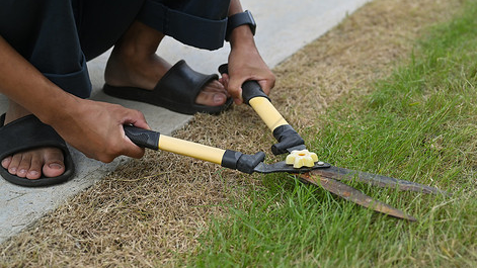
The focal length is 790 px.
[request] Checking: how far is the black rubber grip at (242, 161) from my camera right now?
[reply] around 1.14 metres
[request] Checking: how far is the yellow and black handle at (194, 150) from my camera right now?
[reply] around 1.16 metres
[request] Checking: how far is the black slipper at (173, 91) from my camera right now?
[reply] around 1.40 metres
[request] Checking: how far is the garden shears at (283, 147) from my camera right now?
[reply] around 1.19 metres
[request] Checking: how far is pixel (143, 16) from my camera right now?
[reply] around 1.34 metres
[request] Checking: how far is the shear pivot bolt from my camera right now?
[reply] around 1.12 metres
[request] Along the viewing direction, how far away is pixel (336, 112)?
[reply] around 1.41 metres
